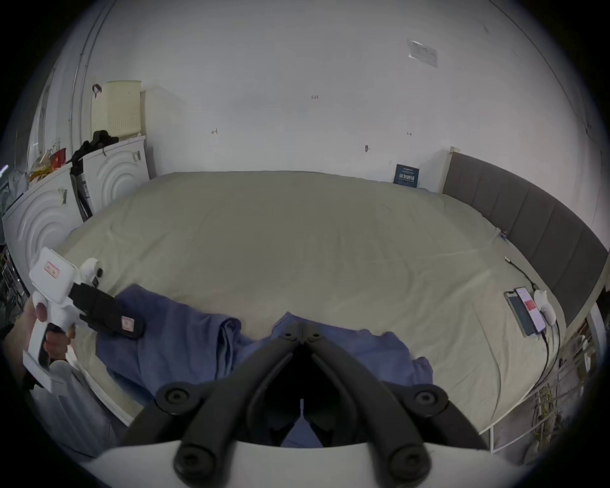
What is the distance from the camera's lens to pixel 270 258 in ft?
1.103

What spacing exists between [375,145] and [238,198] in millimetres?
871

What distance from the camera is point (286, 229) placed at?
423 mm

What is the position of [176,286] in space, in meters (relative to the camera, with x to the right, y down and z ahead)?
(-0.222, 0.073, 0.256)

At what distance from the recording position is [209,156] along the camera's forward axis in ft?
3.363

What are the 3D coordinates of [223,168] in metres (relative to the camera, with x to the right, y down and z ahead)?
(-0.554, -0.515, 1.072)

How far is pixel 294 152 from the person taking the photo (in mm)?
1003

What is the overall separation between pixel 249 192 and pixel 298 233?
1.100 ft

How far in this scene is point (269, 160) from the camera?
1.038 m

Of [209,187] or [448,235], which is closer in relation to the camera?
[448,235]

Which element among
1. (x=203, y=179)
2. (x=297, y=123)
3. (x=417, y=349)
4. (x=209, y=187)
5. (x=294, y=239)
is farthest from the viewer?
(x=297, y=123)

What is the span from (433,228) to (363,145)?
72.6 centimetres

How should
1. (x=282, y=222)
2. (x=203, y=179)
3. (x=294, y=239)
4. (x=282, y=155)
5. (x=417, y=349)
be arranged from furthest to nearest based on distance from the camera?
(x=282, y=155) > (x=203, y=179) > (x=282, y=222) > (x=294, y=239) > (x=417, y=349)

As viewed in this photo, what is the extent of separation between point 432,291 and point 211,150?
4.407 ft

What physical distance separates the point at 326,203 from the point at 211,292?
436 millimetres

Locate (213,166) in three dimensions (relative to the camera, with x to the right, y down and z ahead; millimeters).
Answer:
(-625, -534, 1066)

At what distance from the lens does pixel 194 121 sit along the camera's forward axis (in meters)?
0.881

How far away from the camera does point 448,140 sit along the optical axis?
0.828 meters

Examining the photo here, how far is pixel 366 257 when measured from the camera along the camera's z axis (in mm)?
355

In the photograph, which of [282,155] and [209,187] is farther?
[282,155]

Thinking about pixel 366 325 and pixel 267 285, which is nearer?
pixel 366 325

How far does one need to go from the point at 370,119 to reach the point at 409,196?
53.2cm

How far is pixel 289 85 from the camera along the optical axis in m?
0.774
